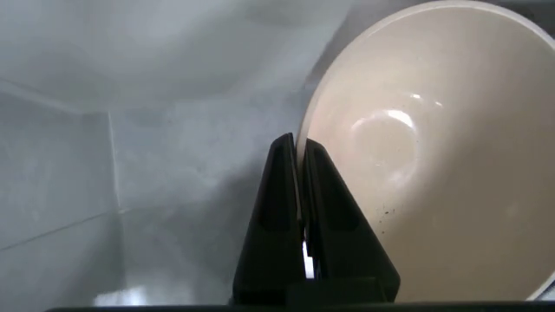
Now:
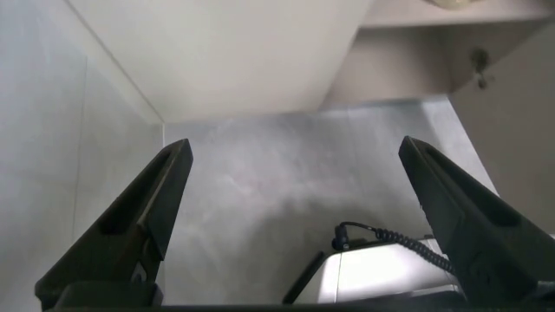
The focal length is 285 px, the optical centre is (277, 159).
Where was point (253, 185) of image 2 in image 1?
[220, 176]
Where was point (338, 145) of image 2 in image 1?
hidden
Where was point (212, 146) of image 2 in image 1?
[168, 129]
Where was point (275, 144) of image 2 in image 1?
[245, 124]
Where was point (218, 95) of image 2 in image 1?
[152, 86]
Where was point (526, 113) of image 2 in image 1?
out of view
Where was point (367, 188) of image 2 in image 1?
hidden
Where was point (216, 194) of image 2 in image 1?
[176, 187]
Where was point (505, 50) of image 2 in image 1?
out of view
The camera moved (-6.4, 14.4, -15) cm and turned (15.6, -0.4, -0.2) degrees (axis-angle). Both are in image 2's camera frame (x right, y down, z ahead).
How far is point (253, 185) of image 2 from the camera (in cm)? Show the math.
Match in image 1: (220, 176)
Lens distortion: small
Corrected for the turn = (220, 176) rotated by (-15.6, 0.4, 0.2) degrees = (219, 257)
Parallax in y = 257 − 185 = 72 px
Pixels from centre = 257 − 159 = 98 px
Depth = (focal length × move down − pixels from centre × move ahead) / parallax = (285 × 14.4 − 98 × (-15)) / 72 = (4104 − (-1470)) / 72 = 5574 / 72 = 77.4 cm
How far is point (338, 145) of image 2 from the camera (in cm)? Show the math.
Match in image 1: hidden, so can't triangulate
Depth by eye ≈ 83.4 cm
